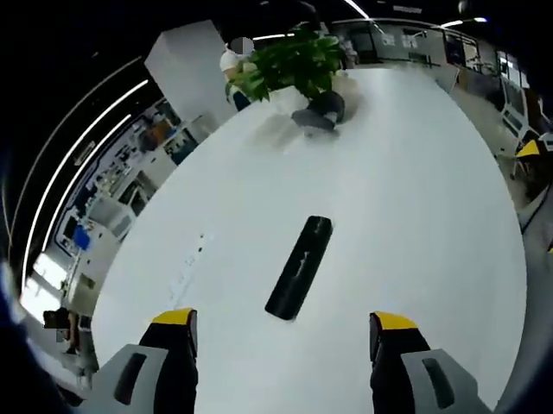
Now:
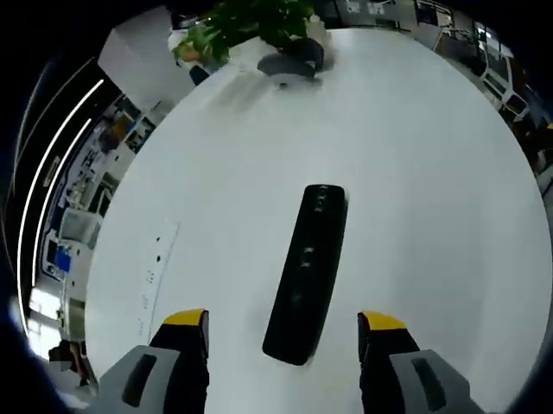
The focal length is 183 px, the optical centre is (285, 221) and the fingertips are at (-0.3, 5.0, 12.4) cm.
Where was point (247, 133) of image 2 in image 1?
[278, 170]
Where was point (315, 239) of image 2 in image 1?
[310, 247]
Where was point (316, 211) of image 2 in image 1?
[314, 232]
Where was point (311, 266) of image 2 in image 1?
[305, 262]
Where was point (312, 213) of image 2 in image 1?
[310, 232]
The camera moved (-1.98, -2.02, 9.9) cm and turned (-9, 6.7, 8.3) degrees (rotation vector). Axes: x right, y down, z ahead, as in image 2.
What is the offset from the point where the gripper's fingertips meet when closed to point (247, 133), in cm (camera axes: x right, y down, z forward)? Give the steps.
In image 1: (278, 170)
Lens distortion: small
With the camera's turn undone = (278, 170) rotated by (9, -6.7, -8.3) degrees = (245, 140)
Shift in y = 140 - 133 = 7 px, too small to triangulate
Depth ≈ 26.3 cm
Right of the camera ≈ -6.1 cm
Down from the camera ≈ -14.1 cm
Offset = (right, down, depth) - fingertips = (-6.1, -14.1, 26.3) - (-0.3, 5.0, 12.4) = (-5.8, -19.1, 13.9) cm
If I closed now, would that point be between the fingertips? no
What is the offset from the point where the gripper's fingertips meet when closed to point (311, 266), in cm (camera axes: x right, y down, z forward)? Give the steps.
In image 1: (305, 262)
Lens distortion: small
With the camera's turn undone = (305, 262) rotated by (9, -6.7, -8.3) degrees = (287, 231)
Shift in y = 231 - 266 = -35 px
Pixels from centre = 231 - 221 = 10 px
Depth = (focal length × move down - pixels from centre × move ahead) / shift = (183 × (-2.02) - 10 × 9.9) / (-35) = (-369.66 - 99) / (-35) = -468.66 / (-35) = 13.4 cm
Right of the camera = (x - centre x) × depth / focal length = (311 - 285) × 13.4 / 183 = 1.9 cm
Down from the camera = (y - centre y) × depth / focal length = (266 - 221) × 13.4 / 183 = 3.3 cm
Offset = (right, down, depth) - fingertips = (1.9, 3.3, 13.4) - (-0.3, 5.0, 12.4) = (2.2, -1.7, 1.0) cm
If I closed now, would that point be between the fingertips? maybe
